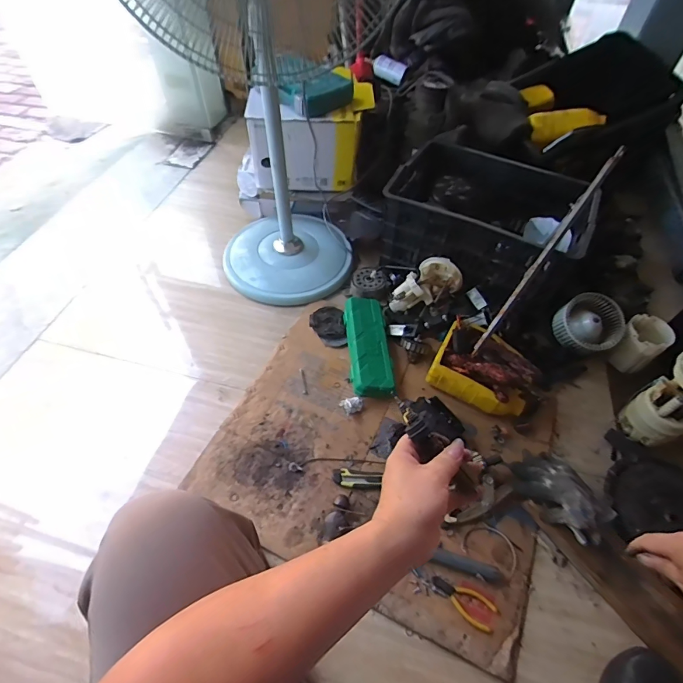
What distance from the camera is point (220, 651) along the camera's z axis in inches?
10.25

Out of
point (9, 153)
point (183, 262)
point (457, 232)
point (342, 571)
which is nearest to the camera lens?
point (342, 571)

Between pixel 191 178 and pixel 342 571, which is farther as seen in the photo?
pixel 191 178

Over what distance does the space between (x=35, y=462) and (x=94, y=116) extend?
1934 mm

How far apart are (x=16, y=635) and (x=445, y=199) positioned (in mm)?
1359

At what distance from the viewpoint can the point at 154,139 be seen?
5.651 ft

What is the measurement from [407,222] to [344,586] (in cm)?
93.7

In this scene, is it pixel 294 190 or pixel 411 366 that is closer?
pixel 411 366

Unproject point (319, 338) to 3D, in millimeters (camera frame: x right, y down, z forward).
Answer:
(-58, -7, 1060)

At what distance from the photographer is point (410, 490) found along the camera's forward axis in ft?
1.153

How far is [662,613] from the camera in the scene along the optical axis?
68.7 cm

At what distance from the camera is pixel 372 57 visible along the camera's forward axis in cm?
150.7

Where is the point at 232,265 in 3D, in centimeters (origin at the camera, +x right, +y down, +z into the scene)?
(-33.1, -23.0, 120.5)

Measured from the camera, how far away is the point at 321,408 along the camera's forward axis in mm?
936

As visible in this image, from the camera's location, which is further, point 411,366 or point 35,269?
point 35,269

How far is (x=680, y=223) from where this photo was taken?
121.6 cm

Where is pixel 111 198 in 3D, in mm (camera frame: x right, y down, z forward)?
(-874, -545, 1516)

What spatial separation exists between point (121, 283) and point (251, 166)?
0.549 meters

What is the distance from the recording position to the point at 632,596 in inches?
27.27

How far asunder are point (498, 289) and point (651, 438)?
47.5 centimetres

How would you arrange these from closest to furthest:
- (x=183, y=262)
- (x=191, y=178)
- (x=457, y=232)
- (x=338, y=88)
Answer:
(x=457, y=232) < (x=338, y=88) < (x=183, y=262) < (x=191, y=178)

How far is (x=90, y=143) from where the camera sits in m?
2.029

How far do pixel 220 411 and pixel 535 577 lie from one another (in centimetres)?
73.0
